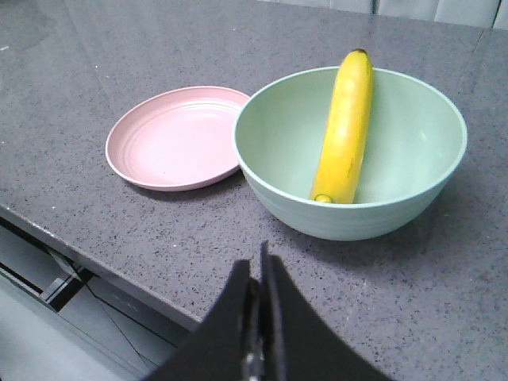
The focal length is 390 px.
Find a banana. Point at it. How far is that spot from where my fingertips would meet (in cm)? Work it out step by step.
Where the fingertips would meet: at (261, 288), depth ≈ 11.7 cm
Banana: at (337, 174), depth ≈ 34.7 cm
Ahead = object depth - fingertip depth = 34.7 - 11.7 = 23.0 cm
Right of the fingertips ≈ 7.4 cm
Down from the fingertips ≈ -3.8 cm
Straight-line distance = √(ahead² + right² + down²) = √(23.0² + 7.4² + (-3.8)²) = 24.5 cm
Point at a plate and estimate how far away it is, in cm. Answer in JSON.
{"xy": [170, 144], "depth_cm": 50.1}
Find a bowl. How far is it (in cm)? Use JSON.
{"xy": [417, 136], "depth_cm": 38.4}
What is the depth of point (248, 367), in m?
0.070
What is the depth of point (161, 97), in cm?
54.2
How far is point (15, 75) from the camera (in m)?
0.698
